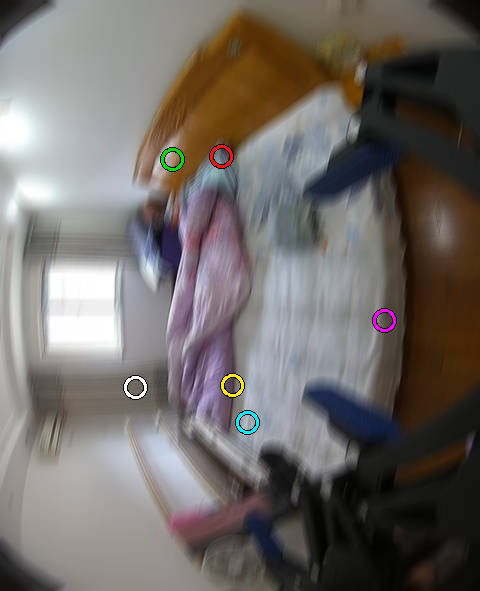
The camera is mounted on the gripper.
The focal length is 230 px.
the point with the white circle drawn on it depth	3.08 m
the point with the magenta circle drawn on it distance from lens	0.66 m
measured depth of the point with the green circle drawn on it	1.49 m
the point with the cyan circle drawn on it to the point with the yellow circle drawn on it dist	0.26 m
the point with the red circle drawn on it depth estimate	1.32 m
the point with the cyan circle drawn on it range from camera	1.22 m
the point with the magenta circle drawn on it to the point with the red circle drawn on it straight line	1.34 m
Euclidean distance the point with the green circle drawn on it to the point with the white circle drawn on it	3.11 m
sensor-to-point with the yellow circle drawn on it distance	1.35 m
